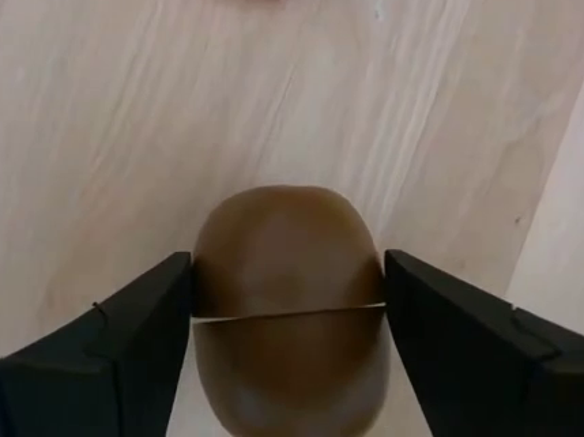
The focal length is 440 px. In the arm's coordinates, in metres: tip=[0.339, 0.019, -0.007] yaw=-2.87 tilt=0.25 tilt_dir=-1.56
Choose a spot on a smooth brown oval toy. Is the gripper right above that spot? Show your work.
Smooth brown oval toy: pixel (285, 302)
Spot straight below the gripper: (284, 269)
Offset right in the picture ≈ -0.003 m
Offset up in the picture ≈ 0.000 m
Picture right, in the arm's axes = (cos(yaw), sin(yaw)) = (cos(-2.87), sin(-2.87)) = (-0.963, -0.268)
Picture up, in the arm's axes = (-sin(yaw), cos(yaw)) = (0.268, -0.963)
Move = offset right * picture right + offset up * picture up = -0.003 * (-0.963, -0.268) + 0.000 * (0.268, -0.963) = (0.003, 0.001) m
Goal = tip + move = (0.339, 0.019) + (0.003, 0.001) = (0.342, 0.020) m
Length of the move = sqrt(0.003^2 + 0.001^2) = 0.003 m
Lined up (within 0.02 m)? 0.003 < 0.02, so yes
